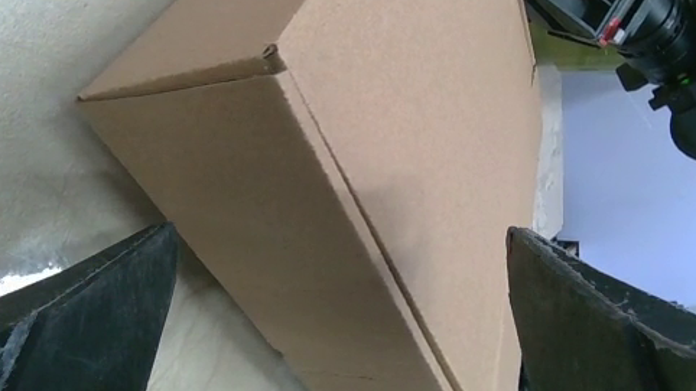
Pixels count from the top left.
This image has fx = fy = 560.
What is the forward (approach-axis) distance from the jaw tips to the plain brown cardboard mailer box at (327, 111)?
0.5 in

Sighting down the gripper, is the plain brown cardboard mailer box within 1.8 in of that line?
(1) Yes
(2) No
1

